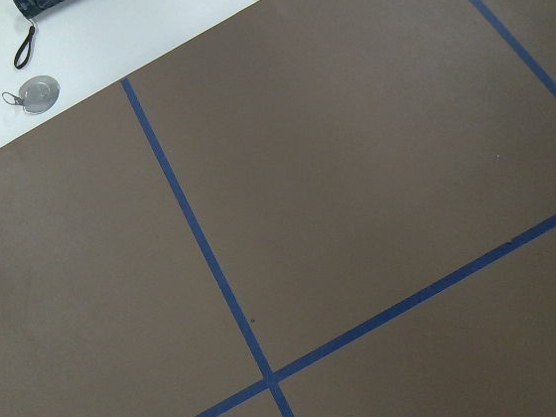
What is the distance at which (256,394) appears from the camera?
0.45 m

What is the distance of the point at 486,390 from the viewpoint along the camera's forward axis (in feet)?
1.38

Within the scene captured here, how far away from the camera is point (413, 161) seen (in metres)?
0.49

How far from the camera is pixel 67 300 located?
50.5cm

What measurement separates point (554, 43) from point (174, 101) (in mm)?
432

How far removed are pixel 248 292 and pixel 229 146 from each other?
0.17 meters

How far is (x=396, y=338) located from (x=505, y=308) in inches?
4.17

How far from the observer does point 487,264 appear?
452 millimetres

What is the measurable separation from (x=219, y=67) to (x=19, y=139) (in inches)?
10.60

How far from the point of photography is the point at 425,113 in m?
0.51

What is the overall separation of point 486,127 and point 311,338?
0.29m

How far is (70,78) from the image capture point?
0.72 metres

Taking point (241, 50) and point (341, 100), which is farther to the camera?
point (241, 50)

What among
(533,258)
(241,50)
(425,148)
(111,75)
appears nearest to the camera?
(533,258)

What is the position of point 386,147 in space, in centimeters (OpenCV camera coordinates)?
(11.7, -6.6, 50.2)

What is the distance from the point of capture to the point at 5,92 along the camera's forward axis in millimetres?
728

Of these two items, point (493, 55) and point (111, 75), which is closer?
point (493, 55)

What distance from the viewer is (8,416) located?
1.566ft

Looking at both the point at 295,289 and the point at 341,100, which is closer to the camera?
the point at 295,289

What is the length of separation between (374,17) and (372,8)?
0.01 m

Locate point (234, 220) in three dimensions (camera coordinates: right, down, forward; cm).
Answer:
(-4.7, 1.4, 50.3)

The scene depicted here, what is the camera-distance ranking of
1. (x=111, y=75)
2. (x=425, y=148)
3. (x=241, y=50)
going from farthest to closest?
1. (x=111, y=75)
2. (x=241, y=50)
3. (x=425, y=148)

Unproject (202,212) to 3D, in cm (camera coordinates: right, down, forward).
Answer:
(-8.5, 0.5, 51.2)
